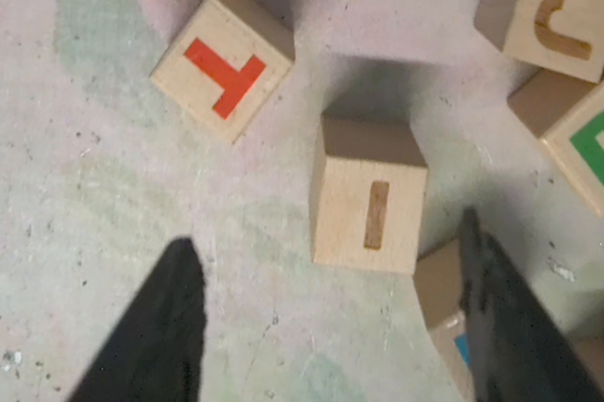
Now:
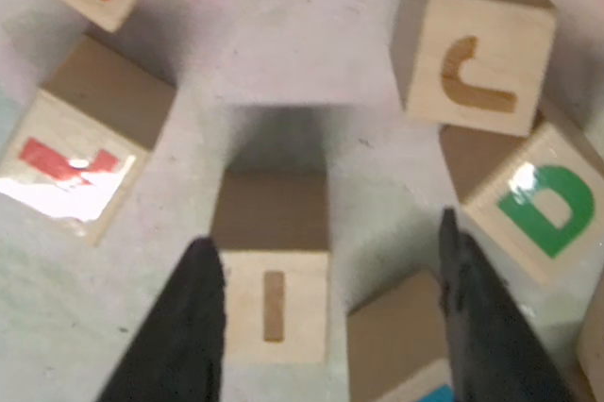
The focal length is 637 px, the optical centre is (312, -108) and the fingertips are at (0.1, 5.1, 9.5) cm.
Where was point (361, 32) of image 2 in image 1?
[452, 1]
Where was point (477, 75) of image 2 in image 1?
[562, 24]
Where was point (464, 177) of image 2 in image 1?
[542, 117]
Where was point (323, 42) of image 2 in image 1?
[419, 7]
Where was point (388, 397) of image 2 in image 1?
[454, 323]
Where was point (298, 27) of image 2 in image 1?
out of view
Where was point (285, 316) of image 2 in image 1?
[385, 225]
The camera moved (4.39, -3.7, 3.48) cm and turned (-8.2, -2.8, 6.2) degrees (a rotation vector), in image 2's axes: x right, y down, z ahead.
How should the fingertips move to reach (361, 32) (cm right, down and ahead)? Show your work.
In image 1: (452, 1)
Lens distortion: small
Without the rotation = (452, 1) rotated by (8.2, 2.8, -6.2) degrees = (489, -108)
Shift in y = -108 - 32 = -140 px
Pixels from centre = -108 - (-108) = 0 px
Depth = (focal length · move down - pixels from centre · move ahead) / shift = (637 · (-3.7) - 0 · 3.48) / (-140) = (-2356.9 - 0) / (-140) = -2356.9 / (-140) = 16.8 cm
Right of the camera ≈ 1.3 cm
Down from the camera ≈ 3.5 cm
Offset = (right, down, depth) - fingertips = (1.3, 3.5, 16.8) - (0.1, 5.1, 9.5) = (1.2, -1.6, 7.3) cm
Would closing now pinch that exact spot? no
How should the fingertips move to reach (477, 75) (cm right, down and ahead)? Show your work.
In image 1: (562, 24)
Lens distortion: small
Without the rotation = (562, 24) rotated by (8.2, 2.8, -6.2) degrees = (602, -96)
Shift in y = -96 - 75 = -171 px
Pixels from centre = -96 - (-108) = 12 px
Depth = (focal length · move down - pixels from centre · move ahead) / shift = (637 · (-3.7) - 12 · 3.48) / (-171) = (-2356.9 - 41.76) / (-171) = -2398.66 / (-171) = 14.0 cm
Right of the camera ≈ 3.6 cm
Down from the camera ≈ 3.7 cm
Offset = (right, down, depth) - fingertips = (3.6, 3.7, 14.0) - (0.1, 5.1, 9.5) = (3.5, -1.4, 4.5) cm
Would closing now pinch that exact spot? no
